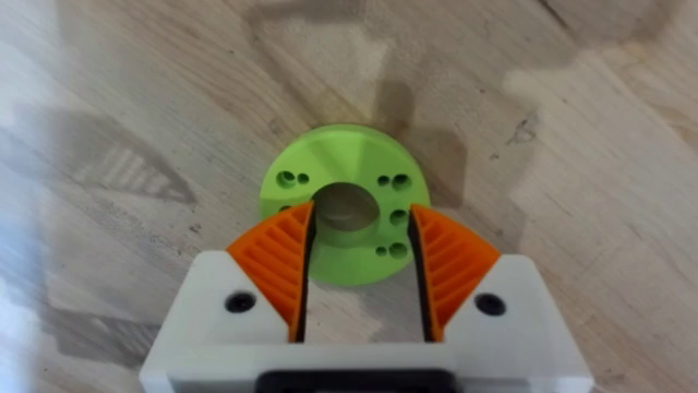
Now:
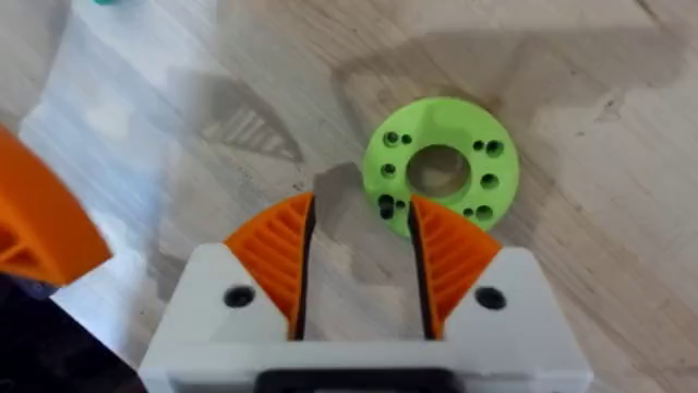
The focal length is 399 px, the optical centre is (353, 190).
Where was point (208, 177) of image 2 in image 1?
[91, 224]
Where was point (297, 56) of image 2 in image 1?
[168, 84]
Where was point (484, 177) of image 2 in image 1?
[393, 213]
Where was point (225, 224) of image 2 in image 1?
[121, 272]
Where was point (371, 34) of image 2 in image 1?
[251, 55]
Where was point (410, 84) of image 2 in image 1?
[304, 111]
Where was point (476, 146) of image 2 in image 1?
[380, 182]
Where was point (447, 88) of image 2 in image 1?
[346, 114]
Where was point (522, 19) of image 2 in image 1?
[421, 32]
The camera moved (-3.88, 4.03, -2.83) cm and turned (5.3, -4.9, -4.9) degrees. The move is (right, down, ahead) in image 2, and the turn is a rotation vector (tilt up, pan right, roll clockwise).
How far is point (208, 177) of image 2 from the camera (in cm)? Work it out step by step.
In image 1: (91, 224)
Lens distortion: small
With the camera's turn undone = (91, 224) rotated by (-5.3, 4.9, 4.9) degrees = (132, 239)
Shift in x = 132 - 208 = -76 px
Pixels from centre = 132 - 353 = -221 px
Depth = (focal length * move right - pixels from centre * move ahead) / shift = (399 * (-3.88) - (-221) * (-2.83)) / (-76) = (-1548.12 - 625.43) / (-76) = -2173.55 / (-76) = 28.6 cm
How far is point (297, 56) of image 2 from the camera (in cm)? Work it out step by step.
In image 1: (168, 84)
Lens distortion: small
With the camera's turn undone = (168, 84) rotated by (-5.3, 4.9, 4.9) degrees = (219, 112)
Shift in x = 219 - 297 = -78 px
Pixels from centre = 219 - 353 = -134 px
Depth = (focal length * move right - pixels from centre * move ahead) / shift = (399 * (-3.88) - (-134) * (-2.83)) / (-78) = (-1548.12 - 379.22) / (-78) = -1927.34 / (-78) = 24.7 cm
